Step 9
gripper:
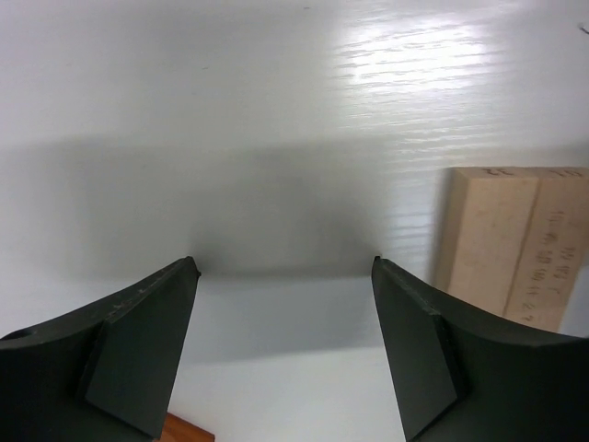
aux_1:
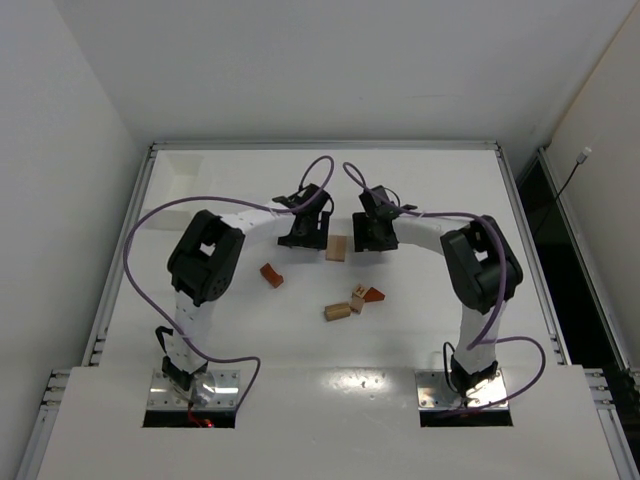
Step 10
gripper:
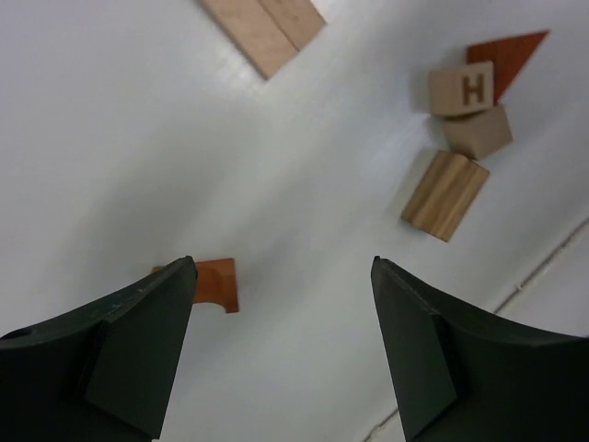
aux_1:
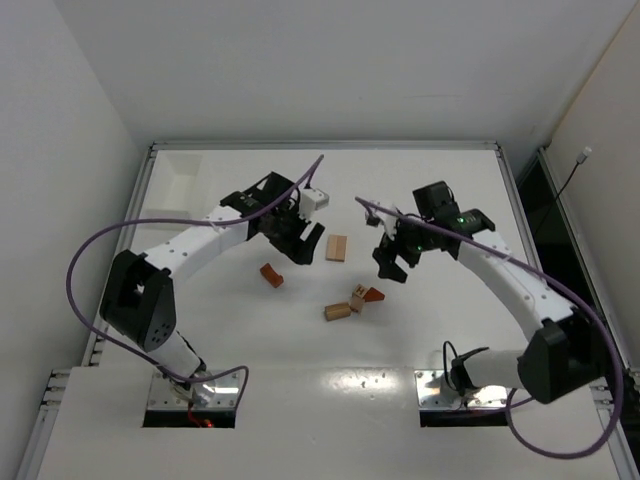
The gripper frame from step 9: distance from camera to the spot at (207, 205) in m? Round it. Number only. 0.14
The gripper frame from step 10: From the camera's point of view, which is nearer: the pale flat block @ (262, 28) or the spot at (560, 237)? pale flat block @ (262, 28)
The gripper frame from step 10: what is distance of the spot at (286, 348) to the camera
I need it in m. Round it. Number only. 0.30
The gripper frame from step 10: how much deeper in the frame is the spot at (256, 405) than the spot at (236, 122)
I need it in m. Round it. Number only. 0.07
